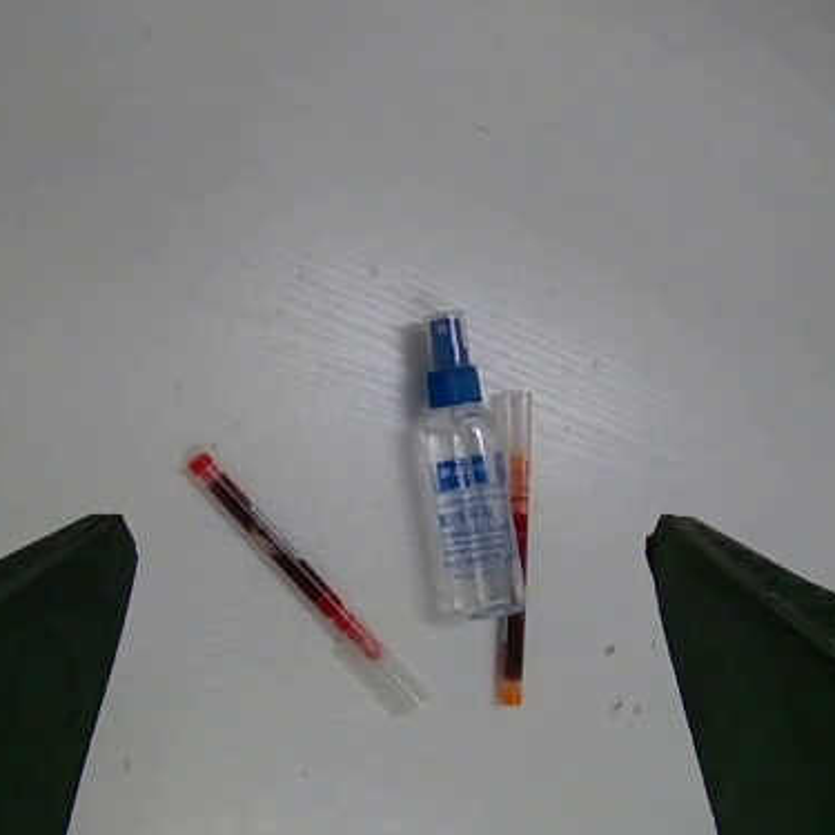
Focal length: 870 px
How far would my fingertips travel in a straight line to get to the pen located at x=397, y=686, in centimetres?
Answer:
24.4 cm
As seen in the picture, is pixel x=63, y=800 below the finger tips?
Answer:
yes
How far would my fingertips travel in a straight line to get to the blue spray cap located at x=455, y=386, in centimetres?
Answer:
22.2 cm
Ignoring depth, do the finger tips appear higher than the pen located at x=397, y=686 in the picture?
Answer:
yes
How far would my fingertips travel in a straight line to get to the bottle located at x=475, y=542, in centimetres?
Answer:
22.1 cm
